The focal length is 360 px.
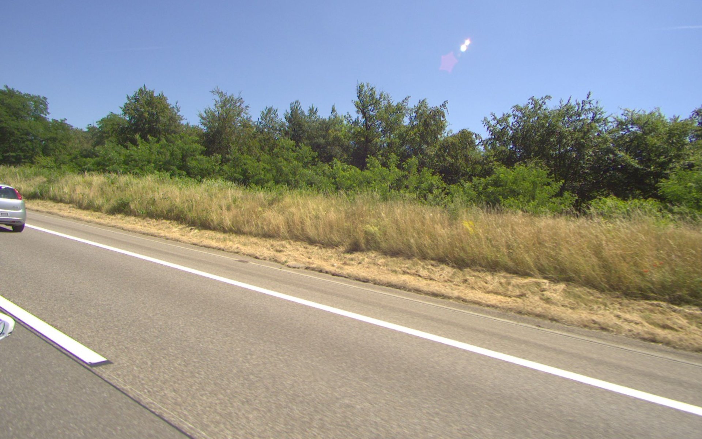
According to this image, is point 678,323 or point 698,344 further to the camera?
point 678,323

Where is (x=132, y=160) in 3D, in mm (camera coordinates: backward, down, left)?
(-40620, -7464, 24739)

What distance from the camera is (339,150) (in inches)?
1654

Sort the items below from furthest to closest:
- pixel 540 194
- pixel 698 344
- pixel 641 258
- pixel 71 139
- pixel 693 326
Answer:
pixel 71 139 > pixel 540 194 > pixel 641 258 > pixel 693 326 > pixel 698 344

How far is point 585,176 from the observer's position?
32675 mm

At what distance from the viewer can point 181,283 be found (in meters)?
7.28

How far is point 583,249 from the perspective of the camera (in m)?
10.5

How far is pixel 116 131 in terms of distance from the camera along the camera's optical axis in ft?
178

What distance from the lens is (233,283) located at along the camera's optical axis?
8.43 m

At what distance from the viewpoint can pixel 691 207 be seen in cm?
1997

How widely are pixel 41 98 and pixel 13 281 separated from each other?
320 ft

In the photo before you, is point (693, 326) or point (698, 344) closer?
point (698, 344)

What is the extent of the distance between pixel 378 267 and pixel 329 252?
2363mm

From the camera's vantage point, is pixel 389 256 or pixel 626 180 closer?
pixel 389 256

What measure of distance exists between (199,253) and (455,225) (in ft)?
29.6

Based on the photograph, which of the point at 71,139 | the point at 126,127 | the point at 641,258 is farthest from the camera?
the point at 71,139

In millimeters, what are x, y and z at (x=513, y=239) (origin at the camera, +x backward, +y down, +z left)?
(-11493, 316, -5139)

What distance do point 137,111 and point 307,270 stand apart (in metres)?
56.5

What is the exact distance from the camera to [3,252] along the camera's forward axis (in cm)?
791

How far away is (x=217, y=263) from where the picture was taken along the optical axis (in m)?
10.7

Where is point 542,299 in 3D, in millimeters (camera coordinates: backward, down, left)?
(-9341, 1739, -4922)

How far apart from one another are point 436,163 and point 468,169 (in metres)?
3.22

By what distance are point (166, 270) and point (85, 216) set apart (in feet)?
57.5
